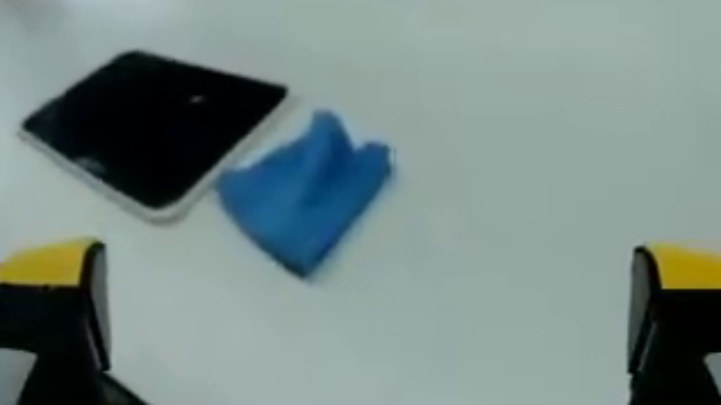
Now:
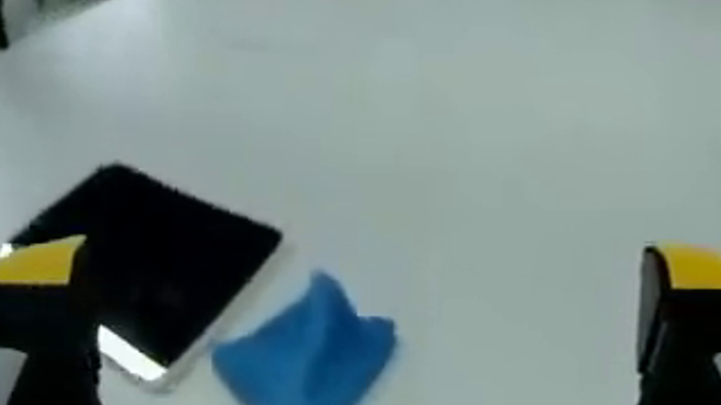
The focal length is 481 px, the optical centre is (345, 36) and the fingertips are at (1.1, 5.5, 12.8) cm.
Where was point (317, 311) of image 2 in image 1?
[317, 142]
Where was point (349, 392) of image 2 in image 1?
[343, 213]
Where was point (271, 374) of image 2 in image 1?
[270, 198]
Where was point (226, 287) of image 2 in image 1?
[231, 136]
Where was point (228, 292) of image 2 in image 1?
[233, 139]
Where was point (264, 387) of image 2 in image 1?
[262, 210]
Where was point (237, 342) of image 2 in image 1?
[239, 172]
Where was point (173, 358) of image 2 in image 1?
[180, 195]
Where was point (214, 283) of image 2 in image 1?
[220, 134]
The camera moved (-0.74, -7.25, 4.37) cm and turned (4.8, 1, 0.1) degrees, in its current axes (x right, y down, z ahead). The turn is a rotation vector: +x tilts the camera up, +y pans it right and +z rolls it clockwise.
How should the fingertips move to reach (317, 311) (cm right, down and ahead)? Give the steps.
In image 1: (317, 142)
Lens distortion: too large to triangulate
Depth by eye: about 25.8 cm
Right of the camera: about -1.7 cm
Down from the camera: about 16.7 cm
Offset = (right, down, depth) - fingertips = (-1.7, 16.7, 25.8) - (1.1, 5.5, 12.8) = (-2.8, 11.2, 13.0) cm
If I closed now, would that point be between the fingertips? no
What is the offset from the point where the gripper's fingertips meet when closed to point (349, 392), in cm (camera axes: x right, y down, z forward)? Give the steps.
In image 1: (343, 213)
Lens distortion: too large to triangulate
Depth by eye: about 21.1 cm
Right of the camera: about 0.2 cm
Down from the camera: about 19.5 cm
Offset = (right, down, depth) - fingertips = (0.2, 19.5, 21.1) - (1.1, 5.5, 12.8) = (-0.9, 14.0, 8.3) cm
If I closed now, would that point be between the fingertips? no
